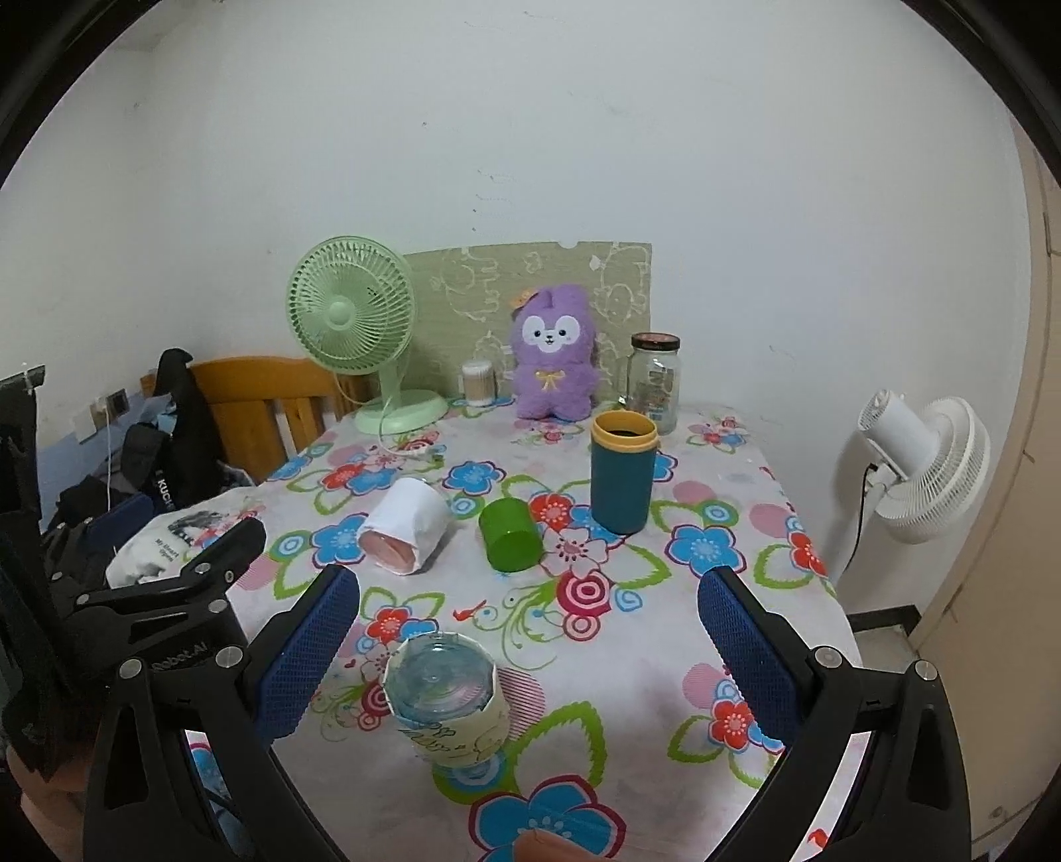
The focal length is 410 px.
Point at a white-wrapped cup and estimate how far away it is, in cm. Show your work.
Location: (405, 526)
Edges: (377, 504), (435, 550)
Size in the image = √((435 − 377)² + (550 − 504)²) = 74 px
Physical size ≈ 6.6 cm
Depth = focal length × physical size ÷ size in the image = 410 × 6.6 ÷ 74 = 36.6 cm
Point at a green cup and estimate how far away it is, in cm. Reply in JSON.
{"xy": [509, 534], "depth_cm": 33.2}
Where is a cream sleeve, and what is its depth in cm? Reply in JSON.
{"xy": [462, 740], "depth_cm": 17.2}
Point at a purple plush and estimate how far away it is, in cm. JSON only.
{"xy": [554, 365], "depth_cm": 61.6}
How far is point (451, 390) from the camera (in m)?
0.779
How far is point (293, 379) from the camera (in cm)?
78.2
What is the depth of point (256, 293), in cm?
74.7
